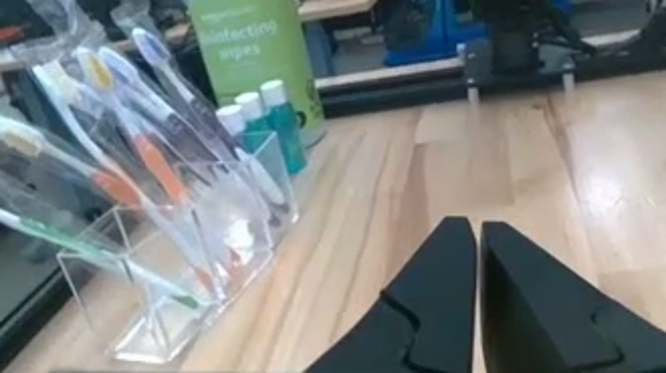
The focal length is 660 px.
The distance from the camera to the point at column 580, row 97 is 66.0cm.
From the viewpoint of this photo, the point at column 206, row 202 is 46.4cm away.
The scene depth at the point at column 390, row 365 is 6.2cm.
A string stretched from the point at column 580, row 97 to the point at column 299, row 289 would measure 38.1cm.
